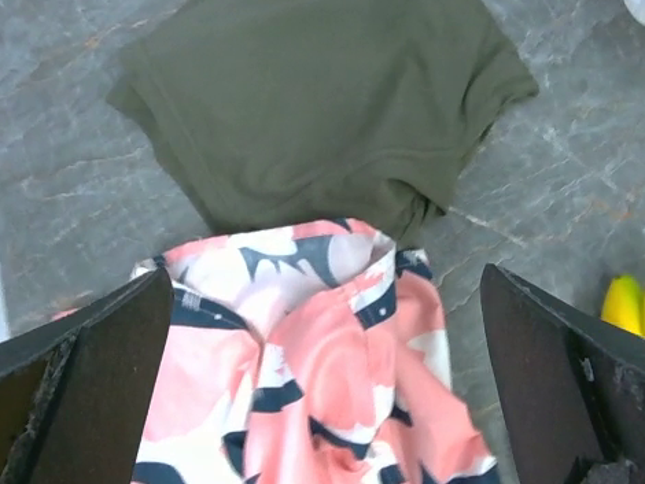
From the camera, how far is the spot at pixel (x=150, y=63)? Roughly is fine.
Roughly 381 mm
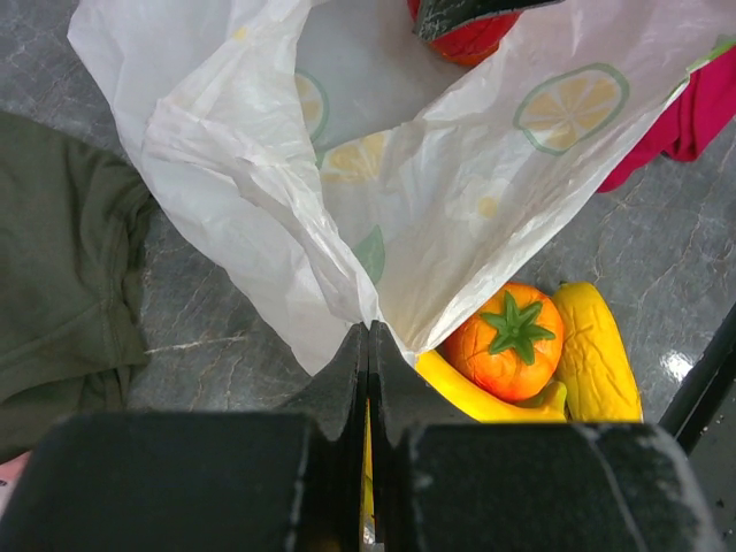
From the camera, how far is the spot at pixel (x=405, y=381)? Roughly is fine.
Roughly 97 mm
